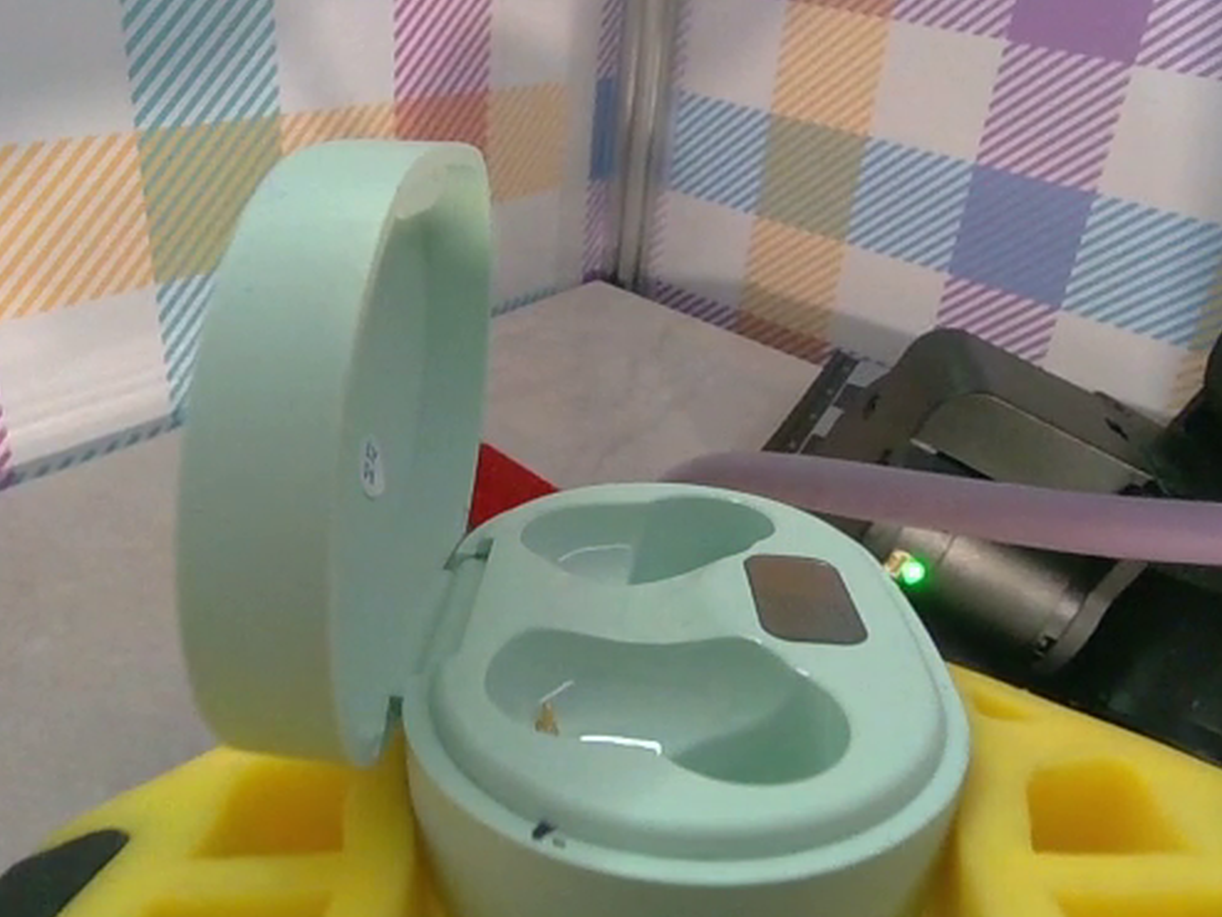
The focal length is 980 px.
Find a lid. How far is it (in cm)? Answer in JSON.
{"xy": [340, 360], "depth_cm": 5.3}
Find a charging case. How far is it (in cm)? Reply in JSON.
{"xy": [677, 715], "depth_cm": 7.0}
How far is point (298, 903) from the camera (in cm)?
5.5
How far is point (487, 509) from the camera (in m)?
0.478
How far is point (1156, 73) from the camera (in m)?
0.632
